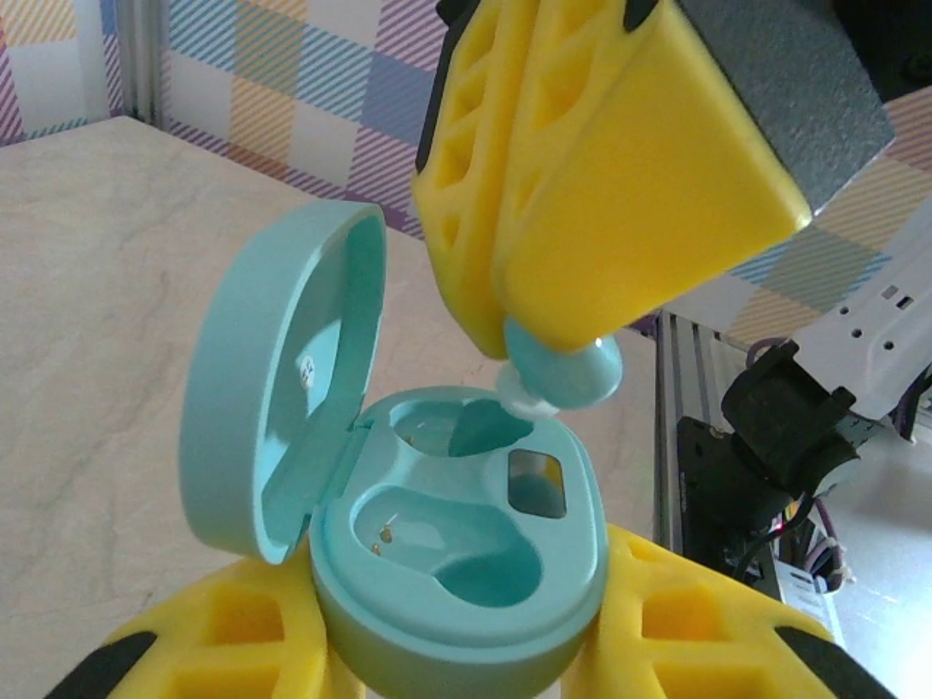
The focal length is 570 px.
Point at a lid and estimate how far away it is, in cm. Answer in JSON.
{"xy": [277, 350], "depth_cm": 5.3}
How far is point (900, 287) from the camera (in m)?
0.340
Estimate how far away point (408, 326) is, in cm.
54.2
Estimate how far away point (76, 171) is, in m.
0.579
